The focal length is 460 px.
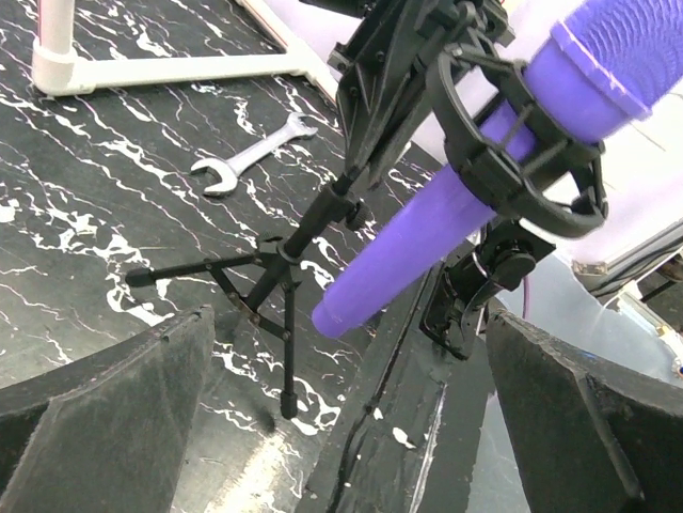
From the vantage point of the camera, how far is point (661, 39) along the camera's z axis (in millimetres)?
149

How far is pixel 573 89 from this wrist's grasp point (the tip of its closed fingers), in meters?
0.12

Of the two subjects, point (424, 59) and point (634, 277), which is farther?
point (634, 277)

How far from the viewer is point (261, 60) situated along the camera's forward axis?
0.63 m

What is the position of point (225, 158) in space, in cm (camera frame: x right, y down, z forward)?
(-13.0, -11.0, 52.4)

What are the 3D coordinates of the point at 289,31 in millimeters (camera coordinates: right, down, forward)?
(-79, -346, 713)

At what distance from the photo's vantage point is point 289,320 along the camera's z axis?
14.44 inches

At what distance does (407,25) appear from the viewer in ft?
0.86

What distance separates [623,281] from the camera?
77.3cm

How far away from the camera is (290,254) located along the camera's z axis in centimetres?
32.1

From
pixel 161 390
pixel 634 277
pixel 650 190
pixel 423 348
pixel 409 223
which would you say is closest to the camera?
pixel 161 390

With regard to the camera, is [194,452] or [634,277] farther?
[634,277]

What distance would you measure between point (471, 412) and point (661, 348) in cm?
53.3

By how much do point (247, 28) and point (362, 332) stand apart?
20.28 inches

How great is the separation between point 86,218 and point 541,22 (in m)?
0.61

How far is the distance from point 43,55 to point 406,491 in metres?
0.50

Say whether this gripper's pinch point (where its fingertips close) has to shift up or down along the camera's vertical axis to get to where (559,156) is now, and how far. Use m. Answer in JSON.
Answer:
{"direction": "up", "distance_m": 0.058}

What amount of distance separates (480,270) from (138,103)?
426mm

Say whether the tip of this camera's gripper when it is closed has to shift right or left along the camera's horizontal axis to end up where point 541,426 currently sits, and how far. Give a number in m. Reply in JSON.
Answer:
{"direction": "right", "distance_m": 0.044}

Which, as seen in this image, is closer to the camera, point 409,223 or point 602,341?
point 409,223

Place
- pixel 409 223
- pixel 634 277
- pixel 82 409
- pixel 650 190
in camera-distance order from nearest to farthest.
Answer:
pixel 82 409 < pixel 409 223 < pixel 650 190 < pixel 634 277

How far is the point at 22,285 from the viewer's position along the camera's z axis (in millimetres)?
342

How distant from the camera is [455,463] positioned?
0.44 meters

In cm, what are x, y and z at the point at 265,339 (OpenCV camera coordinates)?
(-6.8, 7.4, 41.8)

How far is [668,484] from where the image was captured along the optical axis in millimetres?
62

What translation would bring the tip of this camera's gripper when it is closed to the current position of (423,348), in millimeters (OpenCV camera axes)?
(89, 84, 364)

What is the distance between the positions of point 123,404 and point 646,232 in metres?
0.85
